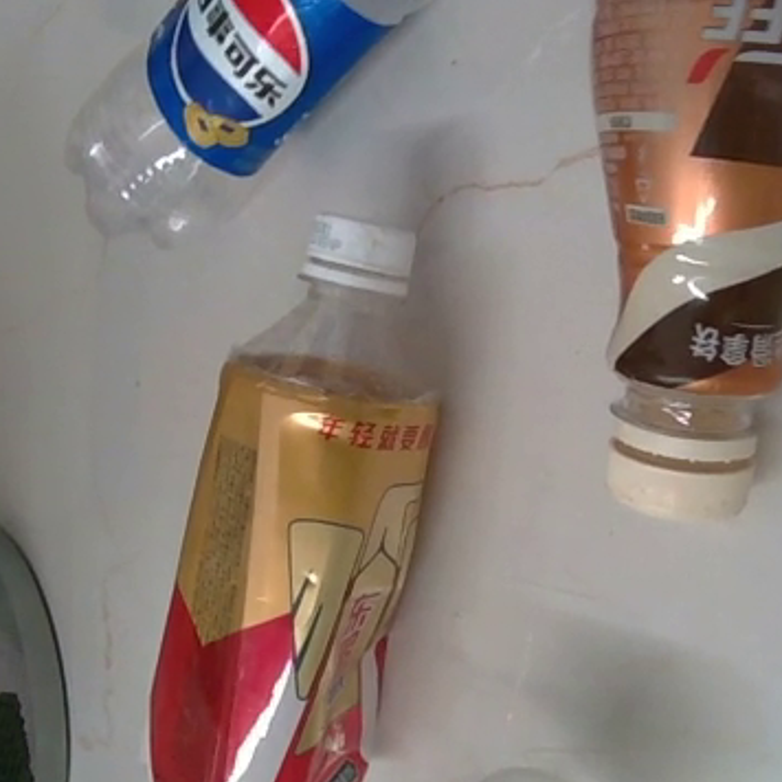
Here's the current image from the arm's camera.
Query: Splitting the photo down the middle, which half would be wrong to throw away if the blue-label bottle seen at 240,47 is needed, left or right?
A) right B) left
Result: B)
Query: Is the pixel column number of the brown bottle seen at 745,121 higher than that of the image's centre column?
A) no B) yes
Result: B)
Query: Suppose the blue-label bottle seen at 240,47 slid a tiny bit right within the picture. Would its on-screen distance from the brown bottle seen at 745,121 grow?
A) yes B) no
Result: B)
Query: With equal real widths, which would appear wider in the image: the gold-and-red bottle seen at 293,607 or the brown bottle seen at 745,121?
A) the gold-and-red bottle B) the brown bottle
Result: B)
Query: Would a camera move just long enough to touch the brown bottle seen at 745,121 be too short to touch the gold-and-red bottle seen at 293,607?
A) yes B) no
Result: A)
